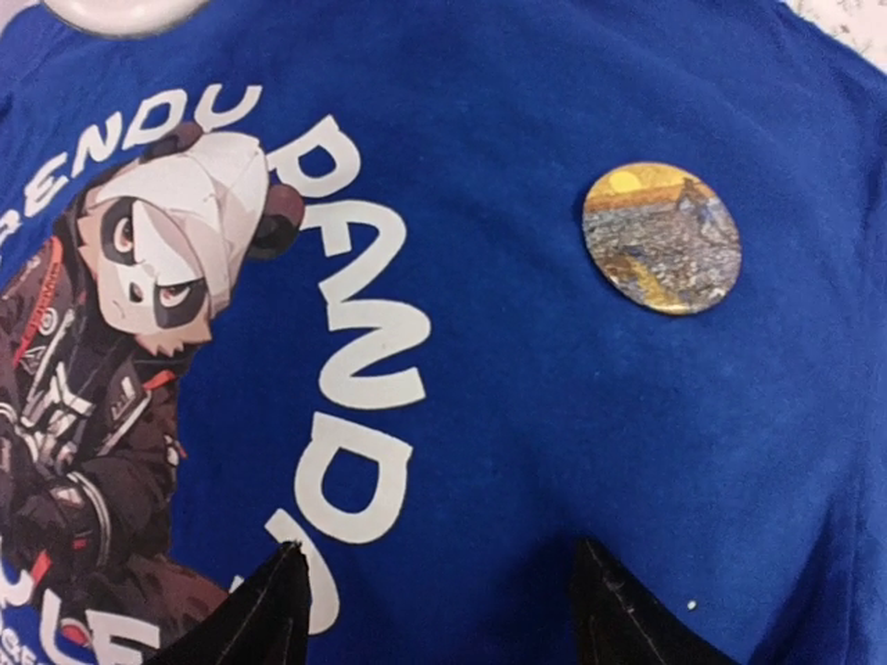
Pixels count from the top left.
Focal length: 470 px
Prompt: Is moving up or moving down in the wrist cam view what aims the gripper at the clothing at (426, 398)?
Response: up

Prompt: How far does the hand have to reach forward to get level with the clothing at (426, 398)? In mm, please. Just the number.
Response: 28

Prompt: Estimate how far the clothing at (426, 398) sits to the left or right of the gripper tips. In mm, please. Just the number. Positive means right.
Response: -3

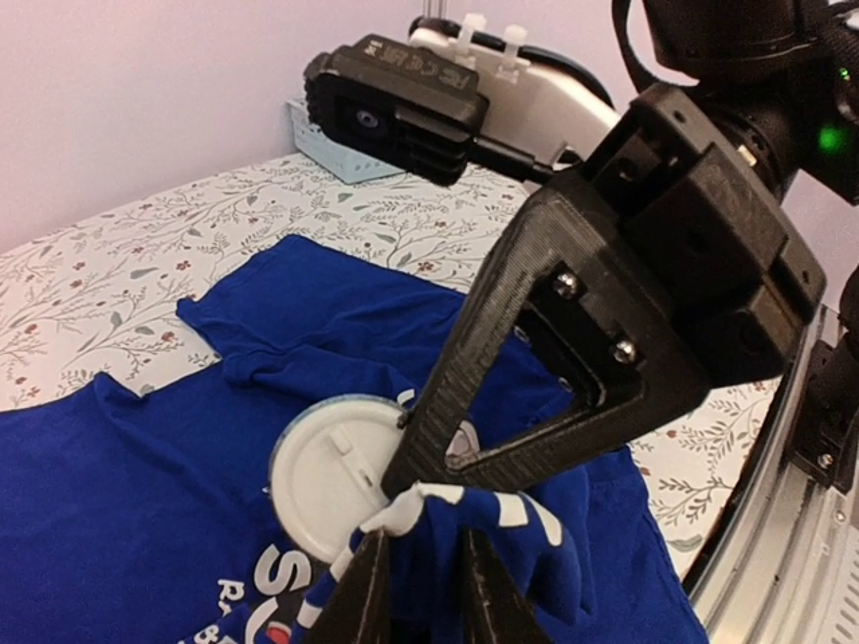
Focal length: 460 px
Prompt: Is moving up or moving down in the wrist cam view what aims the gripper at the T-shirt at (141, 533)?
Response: down

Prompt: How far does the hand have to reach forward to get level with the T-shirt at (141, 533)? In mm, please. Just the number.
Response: 67

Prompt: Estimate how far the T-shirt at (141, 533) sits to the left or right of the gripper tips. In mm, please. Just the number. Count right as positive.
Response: -158

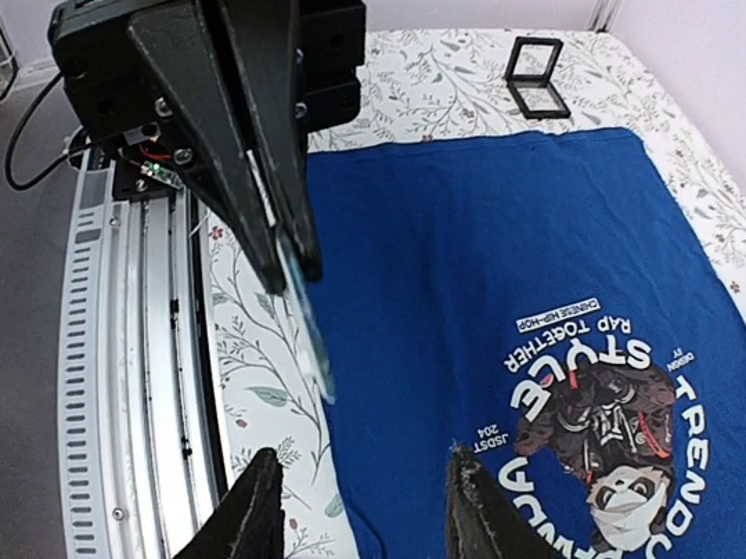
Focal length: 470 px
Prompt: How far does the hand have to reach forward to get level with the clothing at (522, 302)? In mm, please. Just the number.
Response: 275

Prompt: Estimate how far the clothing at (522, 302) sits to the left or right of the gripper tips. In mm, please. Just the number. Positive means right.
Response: 151

